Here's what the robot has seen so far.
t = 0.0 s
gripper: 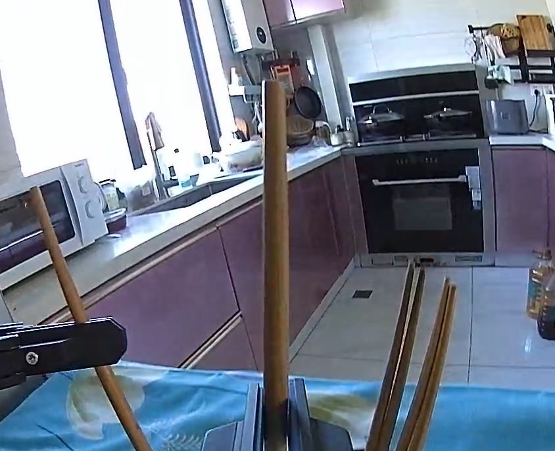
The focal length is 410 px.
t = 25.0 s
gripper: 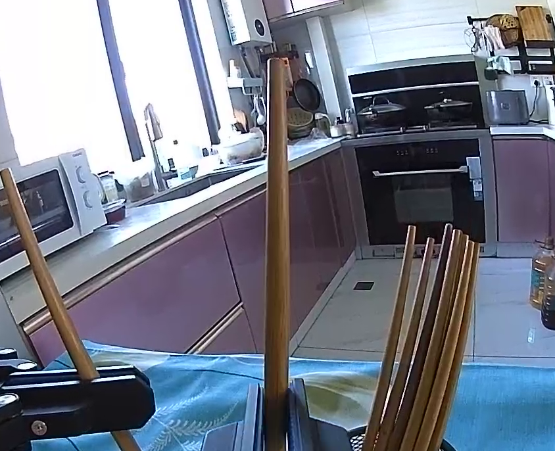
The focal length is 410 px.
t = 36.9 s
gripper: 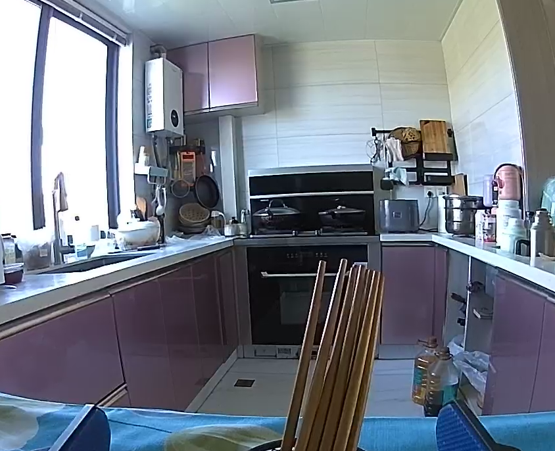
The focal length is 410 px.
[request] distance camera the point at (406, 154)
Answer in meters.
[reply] approx. 2.80 m
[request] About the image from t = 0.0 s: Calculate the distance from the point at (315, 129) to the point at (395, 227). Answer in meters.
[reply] approx. 0.91 m
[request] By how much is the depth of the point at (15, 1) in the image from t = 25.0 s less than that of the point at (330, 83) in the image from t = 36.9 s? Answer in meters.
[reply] 1.73 m
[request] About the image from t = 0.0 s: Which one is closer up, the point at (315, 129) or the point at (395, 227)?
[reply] the point at (395, 227)
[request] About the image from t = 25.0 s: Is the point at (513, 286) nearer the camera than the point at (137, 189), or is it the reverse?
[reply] the point at (137, 189)
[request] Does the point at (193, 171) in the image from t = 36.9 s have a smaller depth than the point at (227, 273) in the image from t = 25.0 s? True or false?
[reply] false
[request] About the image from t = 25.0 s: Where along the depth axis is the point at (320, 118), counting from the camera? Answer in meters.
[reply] approx. 2.78 m
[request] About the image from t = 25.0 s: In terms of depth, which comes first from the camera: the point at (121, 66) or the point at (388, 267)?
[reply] the point at (121, 66)
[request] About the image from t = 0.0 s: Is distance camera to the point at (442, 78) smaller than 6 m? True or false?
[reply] true
